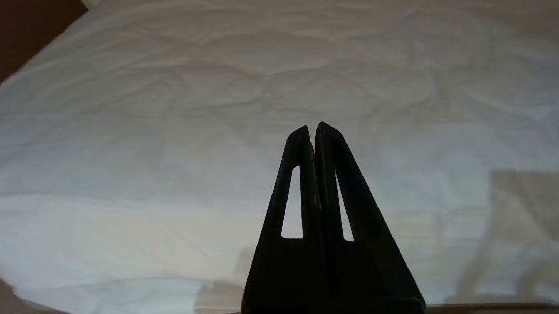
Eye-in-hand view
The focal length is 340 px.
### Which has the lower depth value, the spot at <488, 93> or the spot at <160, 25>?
the spot at <488, 93>

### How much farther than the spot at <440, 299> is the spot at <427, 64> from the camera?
approximately 5.1 in

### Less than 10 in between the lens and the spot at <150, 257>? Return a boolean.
false

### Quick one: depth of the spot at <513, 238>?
approximately 17.1 in

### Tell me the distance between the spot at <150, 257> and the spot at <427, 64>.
approximately 22.3 in

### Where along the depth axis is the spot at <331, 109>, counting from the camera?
approximately 20.3 in

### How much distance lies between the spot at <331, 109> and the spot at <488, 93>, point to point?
approximately 10.3 in

